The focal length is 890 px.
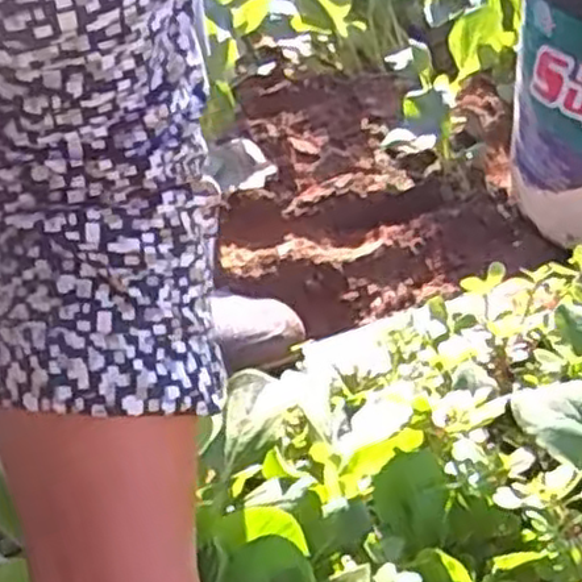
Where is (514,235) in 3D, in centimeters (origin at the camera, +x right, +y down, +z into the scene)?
(21.6, -5.4, 83.9)

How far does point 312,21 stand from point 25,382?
74.8 cm

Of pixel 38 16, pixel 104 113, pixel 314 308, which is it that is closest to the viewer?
pixel 38 16

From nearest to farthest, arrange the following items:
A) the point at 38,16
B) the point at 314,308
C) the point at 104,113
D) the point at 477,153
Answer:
the point at 38,16 → the point at 104,113 → the point at 314,308 → the point at 477,153

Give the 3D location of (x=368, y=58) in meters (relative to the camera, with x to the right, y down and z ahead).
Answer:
(0.093, -0.276, 1.059)

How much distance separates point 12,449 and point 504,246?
0.569m

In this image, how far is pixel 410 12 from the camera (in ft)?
3.611

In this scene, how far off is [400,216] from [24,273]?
1.774 ft

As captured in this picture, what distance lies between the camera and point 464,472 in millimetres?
471

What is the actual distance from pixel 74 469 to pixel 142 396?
3.7 cm

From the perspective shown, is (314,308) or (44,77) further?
(314,308)

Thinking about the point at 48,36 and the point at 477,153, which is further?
the point at 477,153

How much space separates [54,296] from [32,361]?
0.088ft

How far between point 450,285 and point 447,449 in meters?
0.313

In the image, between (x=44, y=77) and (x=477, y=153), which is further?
(x=477, y=153)

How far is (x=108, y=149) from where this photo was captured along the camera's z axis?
0.339m

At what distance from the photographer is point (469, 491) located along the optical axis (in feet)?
1.548

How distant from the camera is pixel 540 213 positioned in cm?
81.9

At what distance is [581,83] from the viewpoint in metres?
0.707

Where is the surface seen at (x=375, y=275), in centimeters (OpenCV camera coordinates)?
(7.8, -1.4, 80.6)

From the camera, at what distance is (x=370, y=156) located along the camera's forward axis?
90.7 cm

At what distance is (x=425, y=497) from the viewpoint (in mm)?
465

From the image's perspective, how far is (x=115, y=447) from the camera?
1.128 ft
